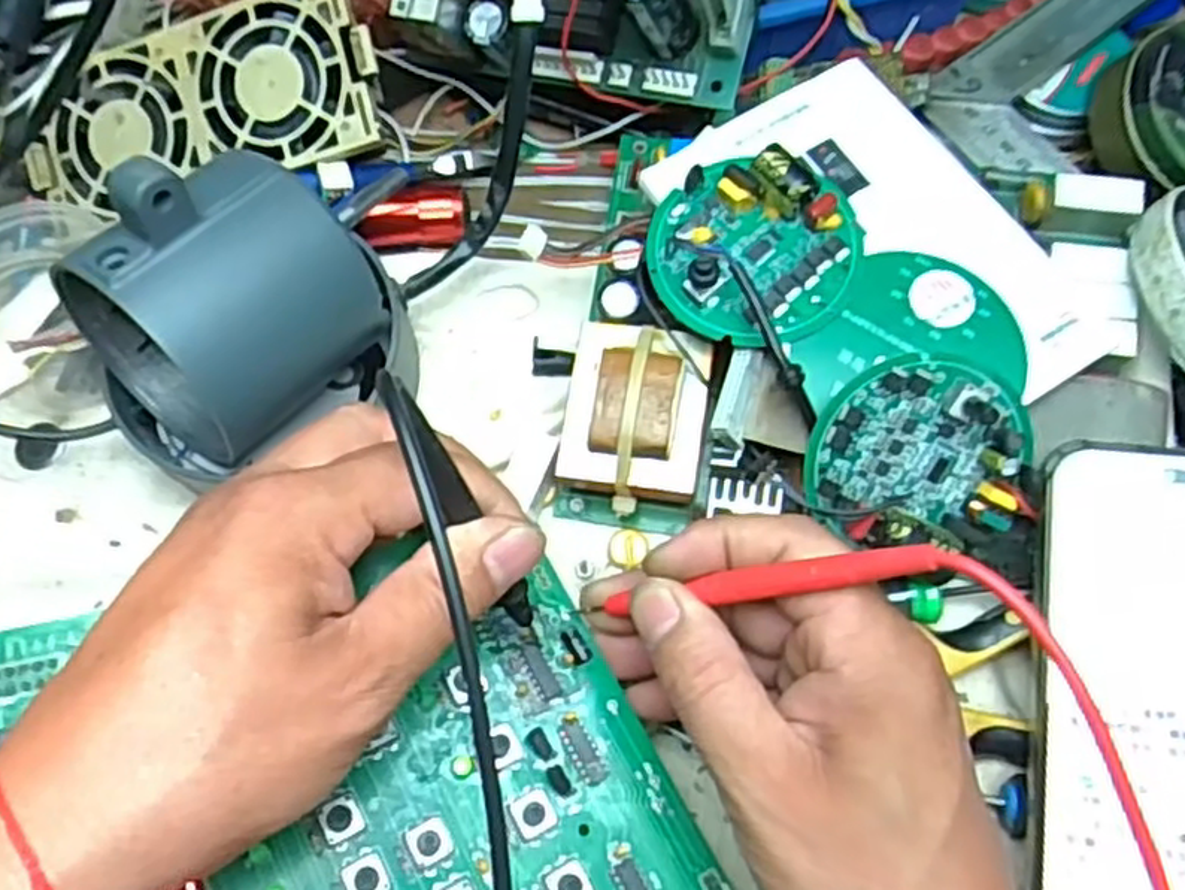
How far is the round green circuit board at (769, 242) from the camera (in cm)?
32.6
